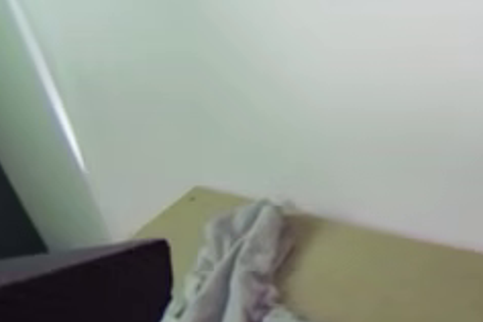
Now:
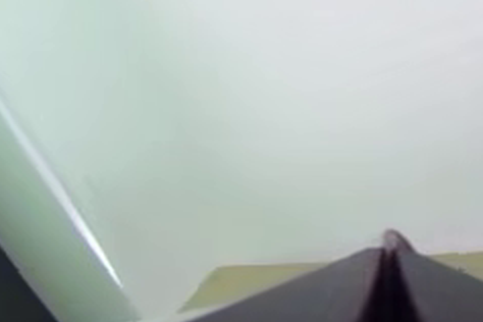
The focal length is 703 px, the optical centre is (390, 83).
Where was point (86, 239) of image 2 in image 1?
[63, 125]
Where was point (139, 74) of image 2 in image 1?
out of view
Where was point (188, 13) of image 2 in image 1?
out of view
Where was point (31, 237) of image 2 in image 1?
[6, 107]
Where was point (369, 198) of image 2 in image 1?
[391, 170]
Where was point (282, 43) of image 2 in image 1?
out of view
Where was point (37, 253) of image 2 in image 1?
[9, 125]
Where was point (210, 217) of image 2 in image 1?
[204, 139]
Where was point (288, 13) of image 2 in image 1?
out of view
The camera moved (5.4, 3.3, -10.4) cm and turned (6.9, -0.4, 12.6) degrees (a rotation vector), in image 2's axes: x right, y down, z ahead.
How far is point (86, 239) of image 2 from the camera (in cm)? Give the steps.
In image 1: (63, 125)
Lens distortion: too large to triangulate
Estimated depth ≈ 119.4 cm
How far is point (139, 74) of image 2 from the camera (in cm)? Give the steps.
In image 1: out of view, so can't triangulate
Estimated depth ≈ 85.9 cm
